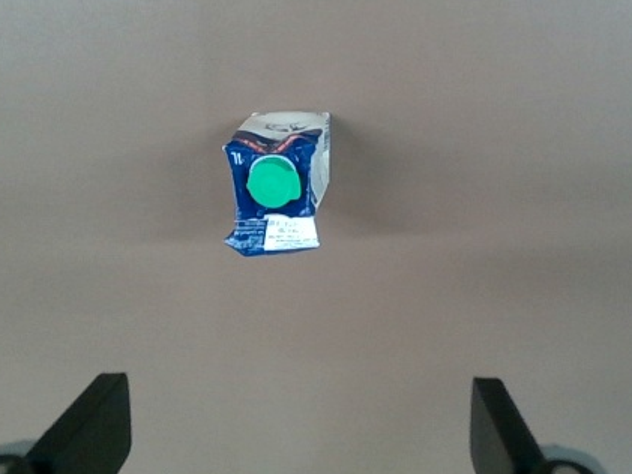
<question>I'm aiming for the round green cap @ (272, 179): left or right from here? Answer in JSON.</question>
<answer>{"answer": "left"}</answer>
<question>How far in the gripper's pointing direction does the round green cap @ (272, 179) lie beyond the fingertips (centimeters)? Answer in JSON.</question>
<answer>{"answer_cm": 21}</answer>
